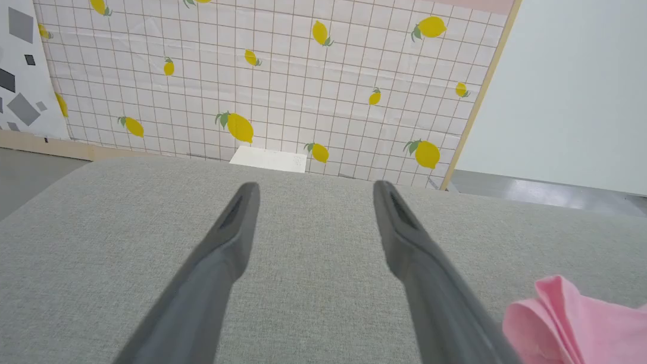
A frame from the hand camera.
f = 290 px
range the surface at x=453, y=246 to the surface at x=477, y=52: 67.4cm
the lemon-patterned panel at x=282, y=67 depth estimate: 78.2cm
